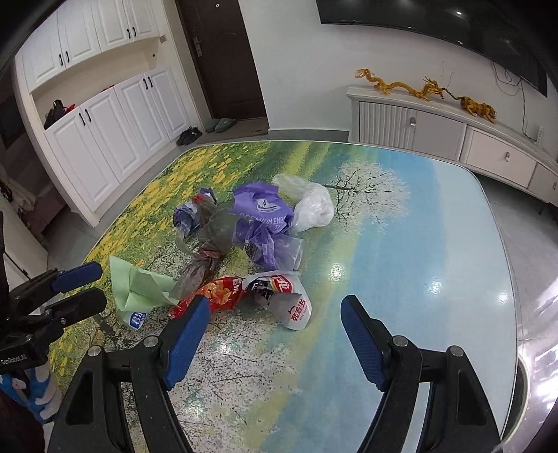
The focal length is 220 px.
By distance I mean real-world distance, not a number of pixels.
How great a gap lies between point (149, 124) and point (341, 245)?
216.3 cm

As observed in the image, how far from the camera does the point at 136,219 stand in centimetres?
30.2

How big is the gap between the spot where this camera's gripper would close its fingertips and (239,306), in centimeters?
5.4

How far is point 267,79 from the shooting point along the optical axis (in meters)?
1.116

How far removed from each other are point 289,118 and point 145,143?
1347 mm

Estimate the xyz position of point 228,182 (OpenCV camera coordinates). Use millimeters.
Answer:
(-68, -88, 300)

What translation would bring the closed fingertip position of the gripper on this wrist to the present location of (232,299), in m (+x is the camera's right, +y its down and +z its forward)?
(-0.032, 0.004, 0.020)

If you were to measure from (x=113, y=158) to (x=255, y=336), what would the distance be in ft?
6.383

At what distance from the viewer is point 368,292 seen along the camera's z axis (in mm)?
156

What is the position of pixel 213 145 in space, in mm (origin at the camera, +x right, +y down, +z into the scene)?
(-136, -215, 424)

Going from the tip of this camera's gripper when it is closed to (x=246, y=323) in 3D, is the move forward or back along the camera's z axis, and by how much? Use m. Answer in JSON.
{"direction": "forward", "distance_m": 0.031}

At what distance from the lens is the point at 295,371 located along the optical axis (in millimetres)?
129

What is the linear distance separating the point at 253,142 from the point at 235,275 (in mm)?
293

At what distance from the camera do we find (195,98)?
1790 millimetres

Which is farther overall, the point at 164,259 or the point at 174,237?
the point at 174,237

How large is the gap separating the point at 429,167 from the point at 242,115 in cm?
222.8

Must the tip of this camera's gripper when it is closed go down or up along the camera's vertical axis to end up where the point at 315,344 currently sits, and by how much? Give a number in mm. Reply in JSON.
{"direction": "down", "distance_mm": 36}

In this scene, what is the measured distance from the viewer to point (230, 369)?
0.448 ft

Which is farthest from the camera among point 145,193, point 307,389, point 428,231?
point 145,193

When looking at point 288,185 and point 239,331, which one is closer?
point 239,331

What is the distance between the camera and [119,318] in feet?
0.594

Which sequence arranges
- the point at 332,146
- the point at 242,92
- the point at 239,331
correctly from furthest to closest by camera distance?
the point at 242,92 > the point at 332,146 > the point at 239,331

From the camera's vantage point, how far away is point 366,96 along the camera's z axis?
2.499 feet

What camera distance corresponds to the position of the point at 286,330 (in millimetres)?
151

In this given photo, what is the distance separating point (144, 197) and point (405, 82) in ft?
4.384

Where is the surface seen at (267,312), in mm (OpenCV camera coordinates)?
(-6, 55, 163)

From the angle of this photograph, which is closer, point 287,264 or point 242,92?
point 287,264
